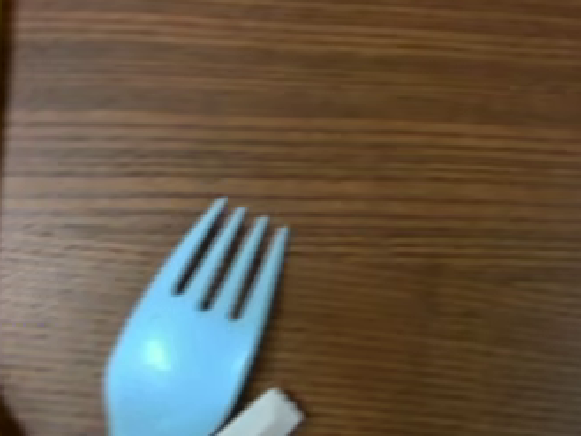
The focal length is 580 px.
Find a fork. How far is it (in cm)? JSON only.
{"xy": [184, 352], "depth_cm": 11.7}
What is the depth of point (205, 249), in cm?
12.5
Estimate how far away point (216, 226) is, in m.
0.125
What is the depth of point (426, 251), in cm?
12.8
